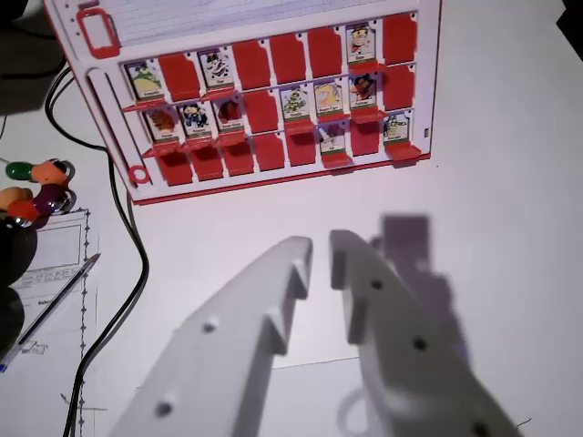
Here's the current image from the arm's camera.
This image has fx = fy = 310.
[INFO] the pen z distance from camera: 31.4 cm.
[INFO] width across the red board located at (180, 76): 2.8 cm.
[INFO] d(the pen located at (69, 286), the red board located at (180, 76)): 23.2 cm.
